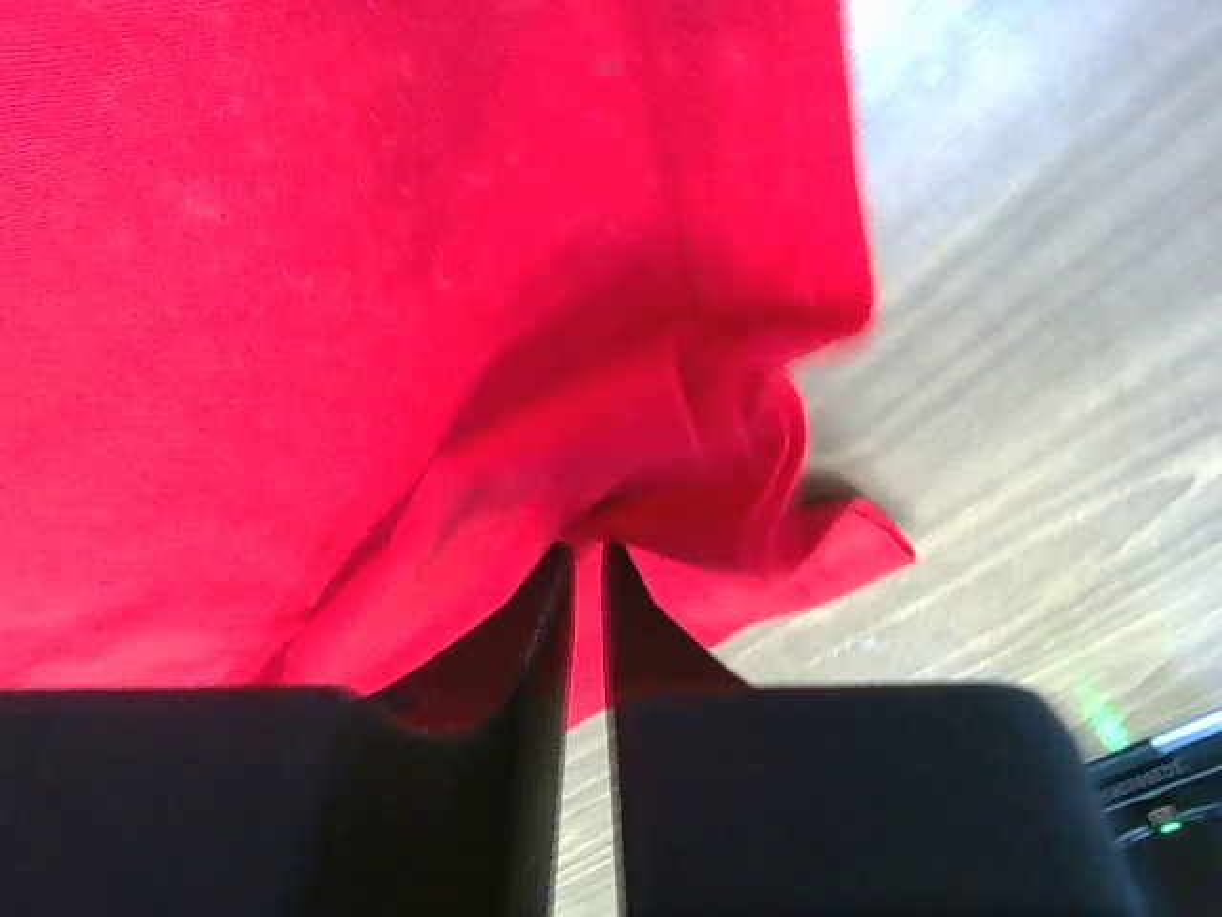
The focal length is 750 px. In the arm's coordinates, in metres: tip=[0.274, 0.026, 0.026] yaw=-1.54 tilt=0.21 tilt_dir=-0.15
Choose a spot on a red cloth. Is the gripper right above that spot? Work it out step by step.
Red cloth: pixel (401, 295)
Where the gripper would land: (585, 546)
Gap right in the image ~ -0.026 m
Gap up in the image ~ 0.057 m
Image right, in the arm's axes = (cos(yaw), sin(yaw)) = (cos(-1.54), sin(-1.54)) = (0.031, -1.000)
Image up, in the arm's axes = (-sin(yaw), cos(yaw)) = (1.000, 0.031)
Move = gap right * image right + gap up * image up = -0.026 * (0.031, -1.000) + 0.057 * (1.000, 0.031) = (0.056, 0.028) m
New position = tip + move = (0.274, 0.026) + (0.056, 0.028) = (0.330, 0.054) m
Distance to move = sqrt(0.056**2 + 0.028**2) = 0.063 m
Lined up (within 0.02 m)? 0.063 >= 0.02, so no
